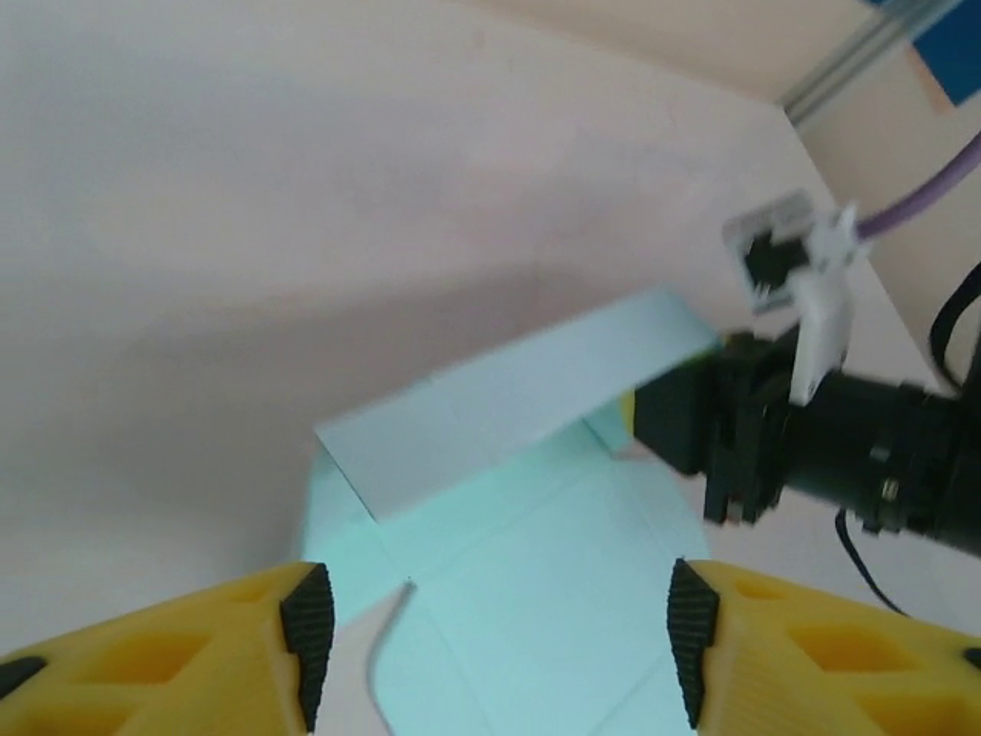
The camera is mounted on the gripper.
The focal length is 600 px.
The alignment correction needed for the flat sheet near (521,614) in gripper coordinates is 0.012 meters right and 0.158 meters down.
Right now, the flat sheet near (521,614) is 0.211 meters from the gripper tips.
